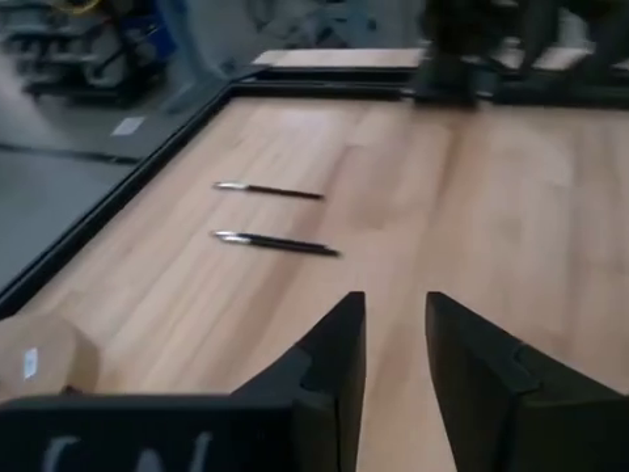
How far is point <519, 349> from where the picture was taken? Somewhere near 69 millimetres.
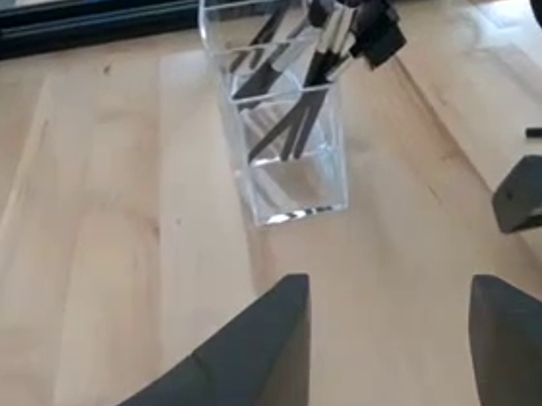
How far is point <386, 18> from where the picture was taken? Somewhere near 267 millimetres.
